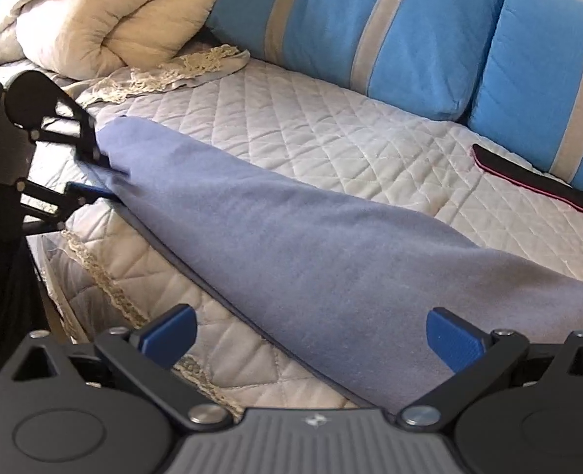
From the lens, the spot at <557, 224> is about 37.7 centimeters away.
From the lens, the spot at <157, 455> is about 4.6 centimeters away.
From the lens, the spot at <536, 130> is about 46.6 centimeters away.
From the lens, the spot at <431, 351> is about 19.7 centimeters away.
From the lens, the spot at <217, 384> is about 21.0 centimeters away.
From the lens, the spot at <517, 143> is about 49.6 centimeters away.
